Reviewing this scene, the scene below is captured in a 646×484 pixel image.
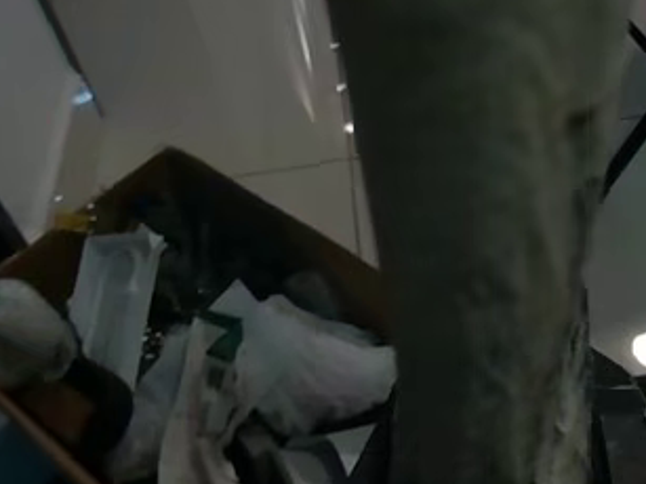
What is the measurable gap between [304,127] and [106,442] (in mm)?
502

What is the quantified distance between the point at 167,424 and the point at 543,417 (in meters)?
0.616

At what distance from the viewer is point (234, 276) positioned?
29.78 inches

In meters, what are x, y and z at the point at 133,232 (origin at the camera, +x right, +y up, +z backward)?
(-0.159, 0.006, -0.746)

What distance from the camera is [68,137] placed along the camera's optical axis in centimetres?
102.8

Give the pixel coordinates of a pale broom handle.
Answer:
(487, 308)

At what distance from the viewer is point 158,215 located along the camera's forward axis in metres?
0.799

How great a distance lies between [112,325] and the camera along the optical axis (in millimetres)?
712

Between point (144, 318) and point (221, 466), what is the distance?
13.8 cm

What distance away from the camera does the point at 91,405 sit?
0.667m

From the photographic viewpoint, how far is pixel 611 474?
0.068m

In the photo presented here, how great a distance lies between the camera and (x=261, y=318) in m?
0.661

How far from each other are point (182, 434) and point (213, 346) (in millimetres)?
70

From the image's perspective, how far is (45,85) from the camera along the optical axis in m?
1.008

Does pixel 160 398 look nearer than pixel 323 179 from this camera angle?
Yes

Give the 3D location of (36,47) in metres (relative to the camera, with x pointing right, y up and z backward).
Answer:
(-0.316, 0.216, -1.011)

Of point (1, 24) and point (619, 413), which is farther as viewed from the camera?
point (1, 24)

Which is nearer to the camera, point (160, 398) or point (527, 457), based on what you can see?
point (527, 457)
